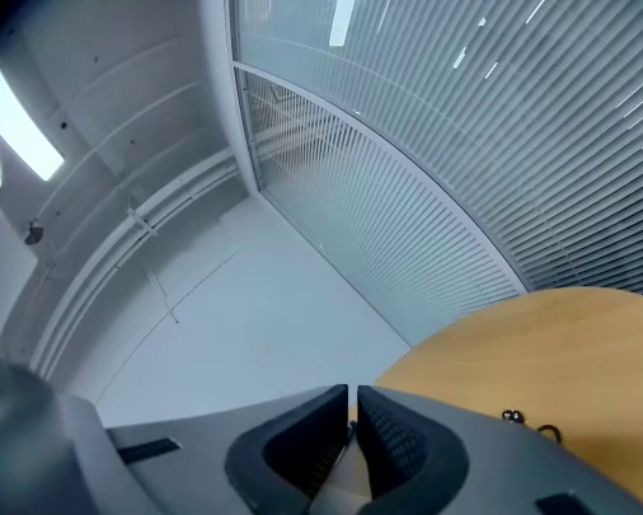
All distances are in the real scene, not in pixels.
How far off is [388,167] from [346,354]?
3.806 feet

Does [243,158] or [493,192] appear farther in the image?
[243,158]

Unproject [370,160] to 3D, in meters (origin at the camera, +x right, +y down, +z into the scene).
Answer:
(0.161, -0.342, 0.629)

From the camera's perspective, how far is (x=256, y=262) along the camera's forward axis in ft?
5.078

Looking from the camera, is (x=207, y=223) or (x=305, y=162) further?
(x=207, y=223)

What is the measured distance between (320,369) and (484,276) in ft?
3.767

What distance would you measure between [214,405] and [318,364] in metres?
0.895

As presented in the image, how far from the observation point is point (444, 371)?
39.1 cm

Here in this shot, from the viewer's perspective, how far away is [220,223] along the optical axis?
5.721ft

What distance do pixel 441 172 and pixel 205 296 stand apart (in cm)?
172.7

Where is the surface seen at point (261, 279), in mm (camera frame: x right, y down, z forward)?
(-472, 162, 1486)

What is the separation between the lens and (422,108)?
395 mm

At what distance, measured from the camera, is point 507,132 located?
0.855 ft

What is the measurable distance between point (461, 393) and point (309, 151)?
1.040 meters

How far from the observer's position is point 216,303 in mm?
1443

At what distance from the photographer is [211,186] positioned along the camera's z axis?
1608 millimetres

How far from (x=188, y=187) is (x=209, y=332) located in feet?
3.890

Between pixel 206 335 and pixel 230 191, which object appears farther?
pixel 230 191

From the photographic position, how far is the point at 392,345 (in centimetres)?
121.0

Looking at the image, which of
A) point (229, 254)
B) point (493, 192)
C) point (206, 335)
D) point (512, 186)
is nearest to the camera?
point (512, 186)

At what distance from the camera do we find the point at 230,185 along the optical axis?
1.921m

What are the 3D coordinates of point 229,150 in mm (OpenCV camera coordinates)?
(-799, -910, 1522)

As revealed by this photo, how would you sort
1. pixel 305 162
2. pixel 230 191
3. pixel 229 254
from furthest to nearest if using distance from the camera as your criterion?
pixel 230 191, pixel 229 254, pixel 305 162
